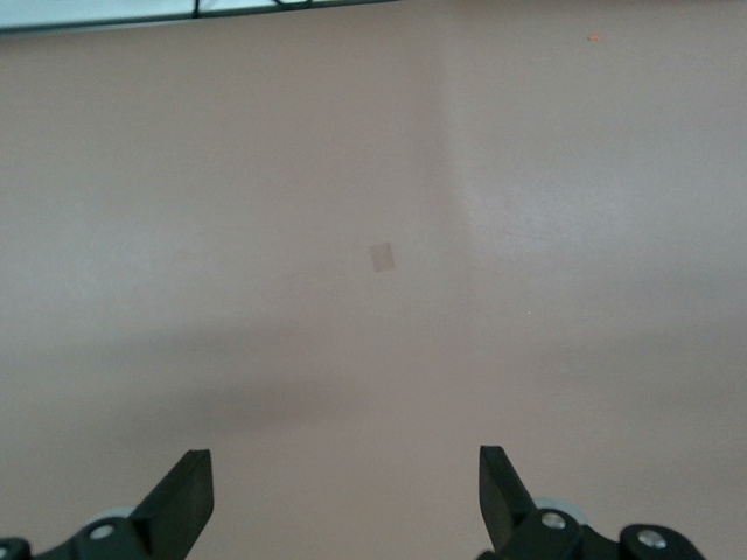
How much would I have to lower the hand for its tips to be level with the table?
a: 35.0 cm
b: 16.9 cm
a
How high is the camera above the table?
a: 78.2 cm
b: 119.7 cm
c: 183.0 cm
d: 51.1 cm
d
